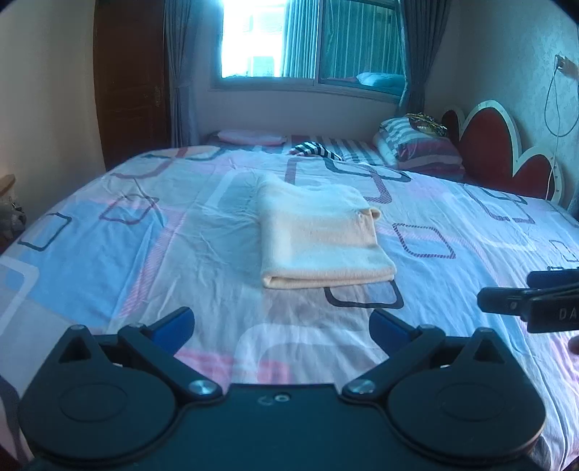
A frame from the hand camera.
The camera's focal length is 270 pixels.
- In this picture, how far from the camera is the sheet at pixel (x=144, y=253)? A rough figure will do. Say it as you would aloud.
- Thirty-five centimetres
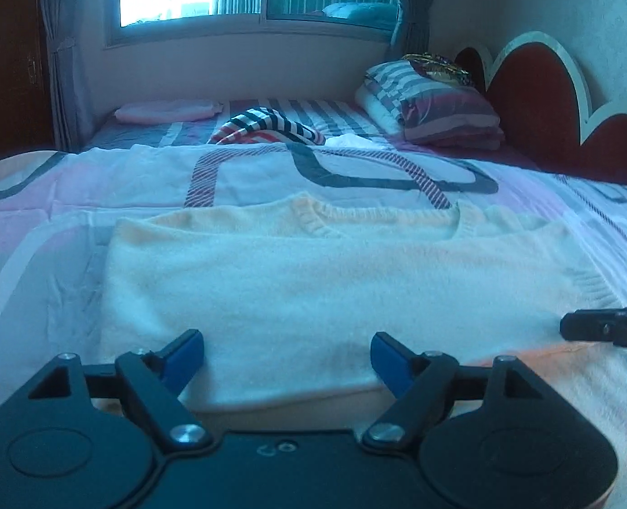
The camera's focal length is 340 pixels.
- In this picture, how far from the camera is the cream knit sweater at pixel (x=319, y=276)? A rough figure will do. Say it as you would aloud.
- Twenty-one centimetres
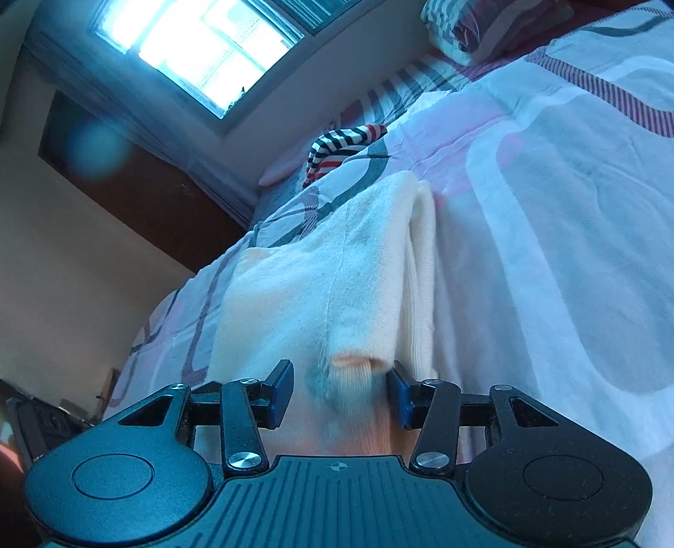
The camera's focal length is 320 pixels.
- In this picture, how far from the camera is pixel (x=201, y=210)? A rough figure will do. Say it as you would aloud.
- Two hundred seventeen centimetres
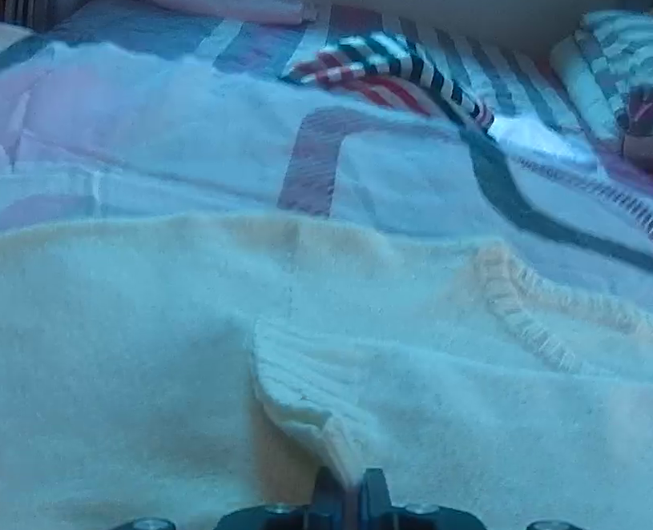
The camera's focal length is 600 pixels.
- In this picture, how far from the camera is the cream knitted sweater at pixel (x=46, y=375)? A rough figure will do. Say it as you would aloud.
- Seventeen centimetres
